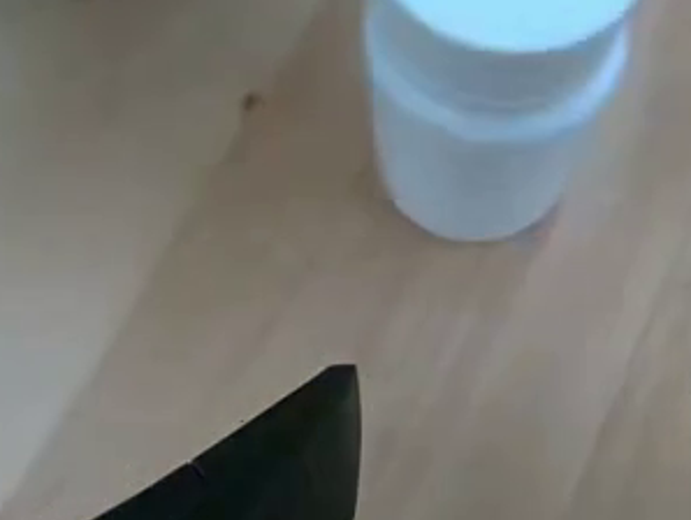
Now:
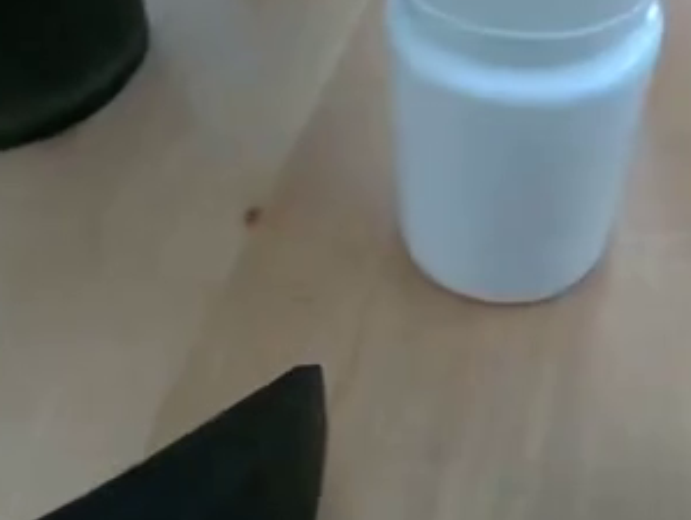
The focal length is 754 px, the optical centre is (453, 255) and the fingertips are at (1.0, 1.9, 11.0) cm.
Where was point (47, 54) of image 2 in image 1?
out of view
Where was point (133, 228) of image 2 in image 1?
[141, 96]
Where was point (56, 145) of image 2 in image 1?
out of view
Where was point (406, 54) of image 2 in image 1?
[378, 72]
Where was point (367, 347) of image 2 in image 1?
[328, 261]
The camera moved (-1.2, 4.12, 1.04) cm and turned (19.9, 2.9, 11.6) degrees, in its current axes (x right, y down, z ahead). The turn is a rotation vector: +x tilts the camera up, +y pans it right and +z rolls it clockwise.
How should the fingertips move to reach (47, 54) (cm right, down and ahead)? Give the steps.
Same point in image 1: out of view, so can't triangulate
Depth ≈ 14.8 cm
Right of the camera = (x − centre x) × depth ÷ focal length = (47 − 453) × 14.8 ÷ 754 = -8.0 cm
Down from the camera = (y − centre y) × depth ÷ focal length = (54 − 255) × 14.8 ÷ 754 = -3.9 cm
From the fingertips = (right, down, depth) − fingertips = (-8.0, -3.9, 14.8) − (1.0, 1.9, 11.0) = (-9.0, -5.8, 3.8) cm
Between the fingers? no
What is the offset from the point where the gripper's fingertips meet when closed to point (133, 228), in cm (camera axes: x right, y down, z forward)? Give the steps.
Same point in image 1: (141, 96)
Lens distortion: small
With the camera's turn undone = (141, 96) rotated by (-19.9, -2.9, -11.6) degrees = (95, 430)
Disparity in y = 430 − 228 = 202 px
Pixels from centre = 430 − 255 = 175 px
Depth = (focal length × move down − pixels from centre × move ahead) ÷ disparity = (754 × 4.12 − 175 × 1.04) ÷ 202 = (3106.48 − 182) ÷ 202 = 2924.48 ÷ 202 = 14.5 cm
Right of the camera = (x − centre x) × depth ÷ focal length = (133 − 453) × 14.5 ÷ 754 = -6.2 cm
Down from the camera = (y − centre y) × depth ÷ focal length = (228 − 255) × 14.5 ÷ 754 = -0.5 cm
From the fingertips = (right, down, depth) − fingertips = (-6.2, -0.5, 14.5) − (1.0, 1.9, 11.0) = (-7.2, -2.4, 3.5) cm
Between the fingers? no
